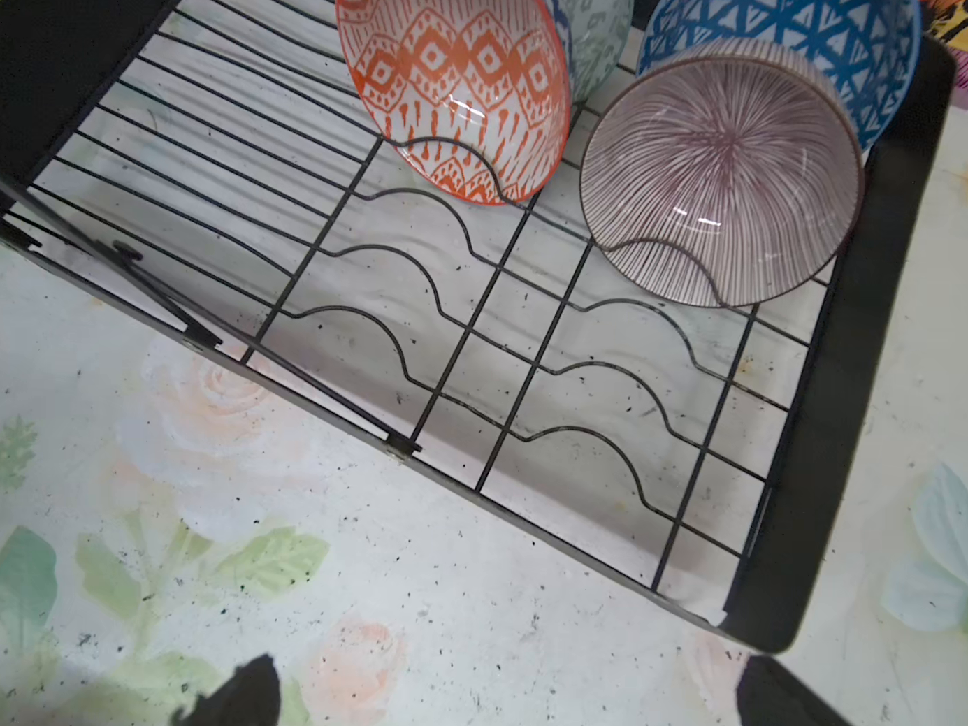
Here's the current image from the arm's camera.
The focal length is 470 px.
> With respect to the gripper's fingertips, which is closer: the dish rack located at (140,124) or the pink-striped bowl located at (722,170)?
the pink-striped bowl
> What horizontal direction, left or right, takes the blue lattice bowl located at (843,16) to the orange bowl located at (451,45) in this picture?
left
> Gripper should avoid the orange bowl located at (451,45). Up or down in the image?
down
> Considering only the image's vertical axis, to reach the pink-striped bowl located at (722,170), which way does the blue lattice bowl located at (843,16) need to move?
down
